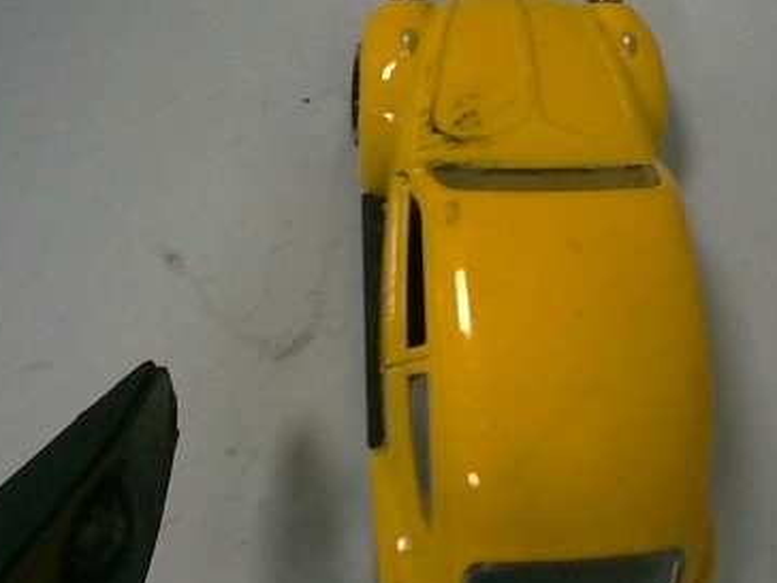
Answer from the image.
finger-to-beetle toy near (538, 340) gap - 1.0 cm
